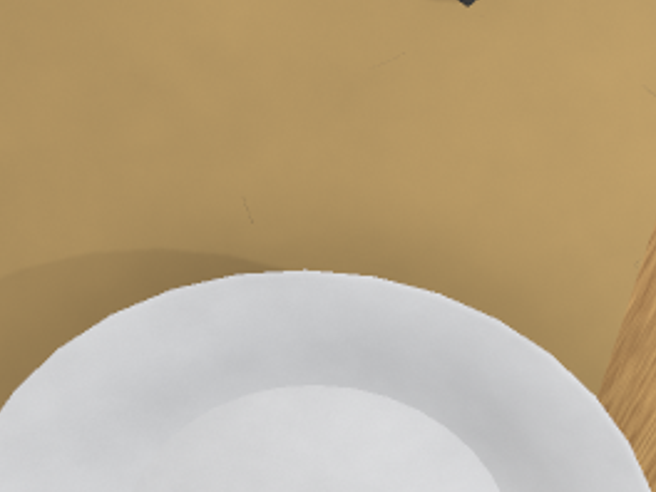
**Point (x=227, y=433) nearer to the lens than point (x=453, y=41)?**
no

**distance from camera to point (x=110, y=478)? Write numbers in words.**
forty-seven centimetres

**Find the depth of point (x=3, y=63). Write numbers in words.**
forty-two centimetres

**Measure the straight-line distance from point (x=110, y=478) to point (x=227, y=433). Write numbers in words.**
five centimetres

